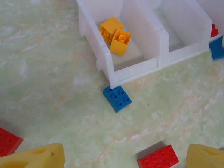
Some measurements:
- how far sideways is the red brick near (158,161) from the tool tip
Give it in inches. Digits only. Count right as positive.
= 2.2
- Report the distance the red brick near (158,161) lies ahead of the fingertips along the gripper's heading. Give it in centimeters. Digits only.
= 11.8
